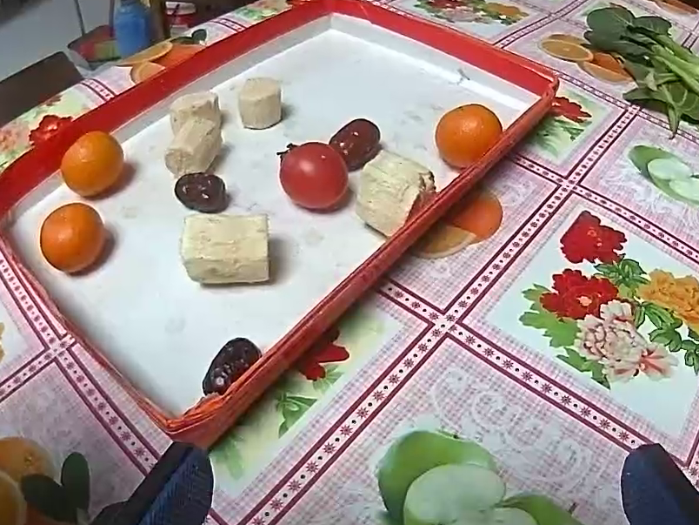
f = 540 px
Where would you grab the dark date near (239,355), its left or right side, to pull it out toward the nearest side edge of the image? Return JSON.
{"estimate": "left"}
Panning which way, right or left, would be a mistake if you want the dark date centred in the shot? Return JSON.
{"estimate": "right"}
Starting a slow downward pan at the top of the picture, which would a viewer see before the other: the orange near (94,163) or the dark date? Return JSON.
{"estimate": "the orange"}
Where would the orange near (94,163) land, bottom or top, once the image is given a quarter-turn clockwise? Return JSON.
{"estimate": "top"}
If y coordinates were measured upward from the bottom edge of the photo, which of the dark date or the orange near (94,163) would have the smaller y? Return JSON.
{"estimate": "the dark date"}
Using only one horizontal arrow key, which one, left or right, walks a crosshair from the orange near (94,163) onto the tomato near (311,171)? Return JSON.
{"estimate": "right"}
